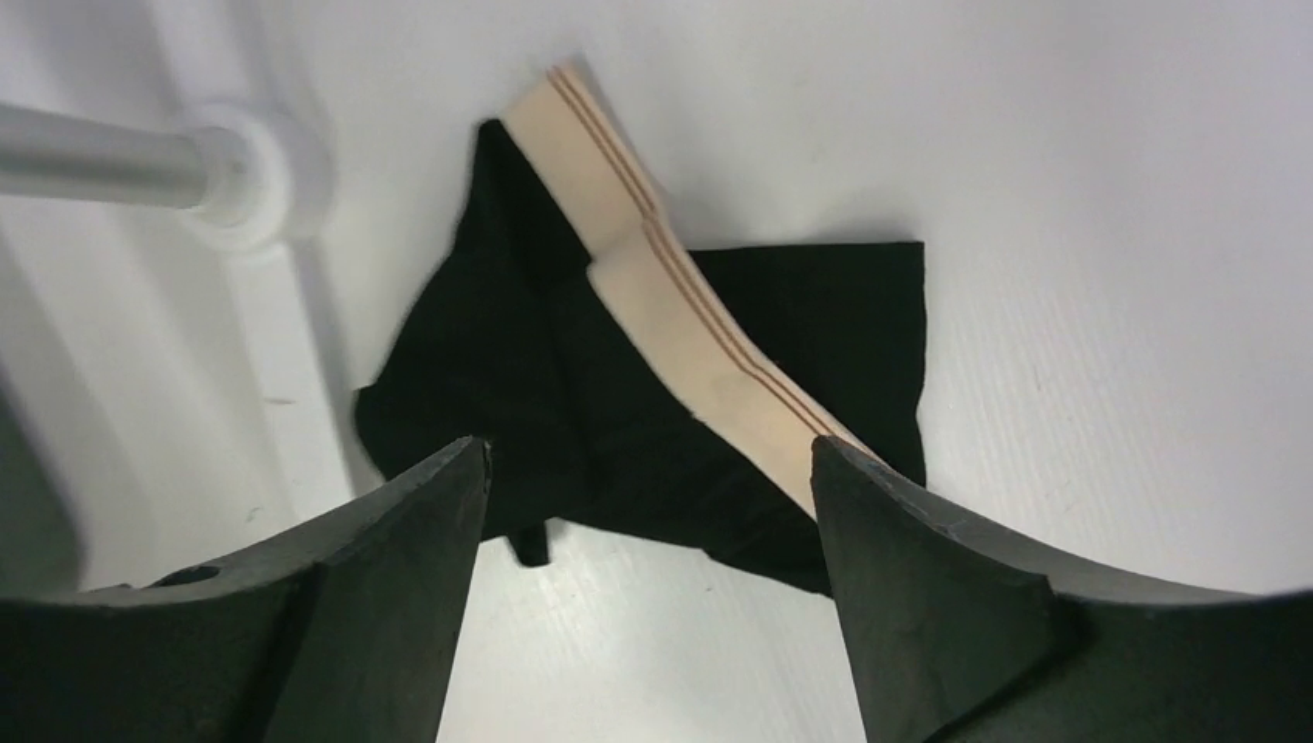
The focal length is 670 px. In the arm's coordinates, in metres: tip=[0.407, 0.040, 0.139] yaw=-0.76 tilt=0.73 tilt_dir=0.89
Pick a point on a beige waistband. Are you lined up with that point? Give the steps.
Beige waistband: pixel (717, 375)
Going straight down, the gripper lands at: (668, 375)
Offset right in the picture ≈ 0.018 m
Offset up in the picture ≈ 0.000 m
Picture right, in the arm's axes = (cos(yaw), sin(yaw)) = (cos(-0.76), sin(-0.76)) = (0.725, -0.689)
Picture up, in the arm's axes = (-sin(yaw), cos(yaw)) = (0.689, 0.725)
Move = offset right × picture right + offset up × picture up = 0.018 × (0.725, -0.689) + 0.000 × (0.689, 0.725) = (0.013, -0.012) m
Target = tip + move = (0.407, 0.040) + (0.013, -0.012) = (0.420, 0.028) m
Distance to move = √(0.013² + (-0.012)²) = 0.018 m
Lined up (within 0.02 m)? 0.018 < 0.02, so yes
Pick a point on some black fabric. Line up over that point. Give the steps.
Black fabric: pixel (517, 370)
Going straight down, the gripper lands at: (668, 375)
Offset right in the picture ≈ -0.057 m
Offset up in the picture ≈ 0.001 m
Picture right, in the arm's axes = (cos(yaw), sin(yaw)) = (cos(-0.76), sin(-0.76)) = (0.725, -0.689)
Picture up, in the arm's axes = (-sin(yaw), cos(yaw)) = (0.689, 0.725)
Move = offset right × picture right + offset up × picture up = -0.057 × (0.725, -0.689) + 0.001 × (0.689, 0.725) = (-0.041, 0.040) m
Target = tip + move = (0.407, 0.040) + (-0.041, 0.040) = (0.366, 0.080) m
Distance to move = √((-0.041)² + 0.040²) = 0.057 m
Lined up before moving (within 0.02 m)? 0.057 ≥ 0.02, so no
